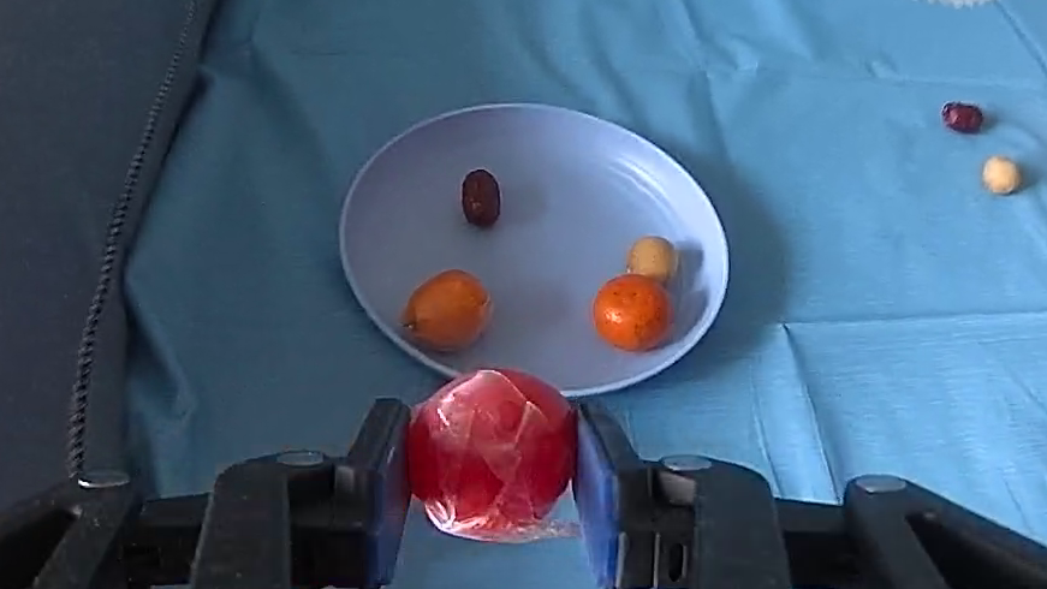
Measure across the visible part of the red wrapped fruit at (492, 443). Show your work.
Actual size ≈ 2.8 cm
Opposite edges: (492, 369), (492, 542)
Size in the image = 542 − 369 = 173 px
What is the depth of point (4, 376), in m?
0.288
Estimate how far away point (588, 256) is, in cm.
47.5
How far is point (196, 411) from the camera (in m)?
0.377
